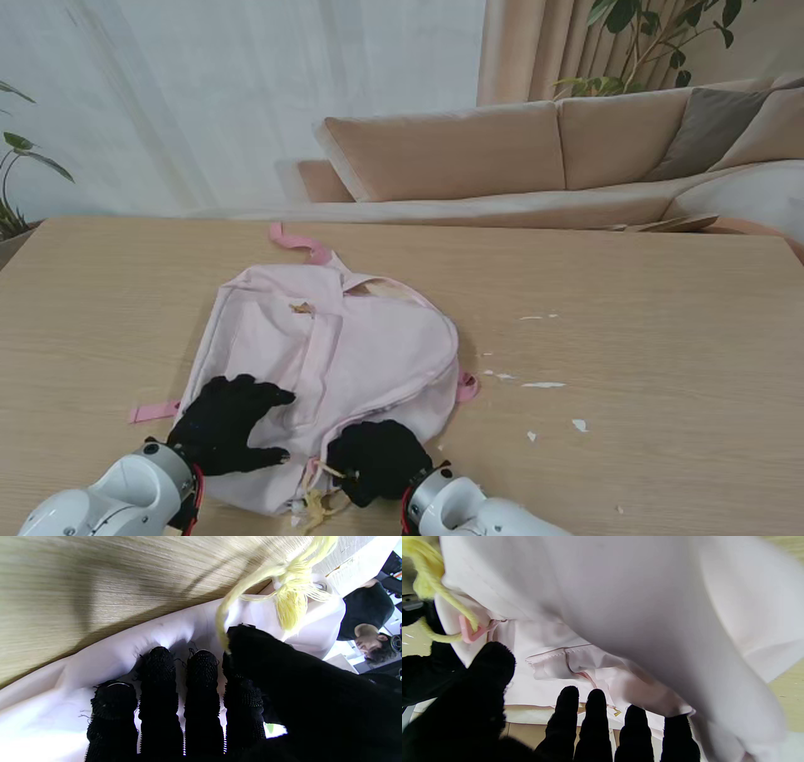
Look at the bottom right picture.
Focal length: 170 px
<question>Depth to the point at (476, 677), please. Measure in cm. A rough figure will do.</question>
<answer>6 centimetres from the camera.</answer>
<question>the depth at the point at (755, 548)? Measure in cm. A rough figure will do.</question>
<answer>It's roughly 8 centimetres from the lens.</answer>
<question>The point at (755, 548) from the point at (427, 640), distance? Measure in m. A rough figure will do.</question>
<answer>Straight line: 0.48 metres.</answer>
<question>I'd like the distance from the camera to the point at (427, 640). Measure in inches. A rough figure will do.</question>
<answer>About 13 inches from the camera.</answer>
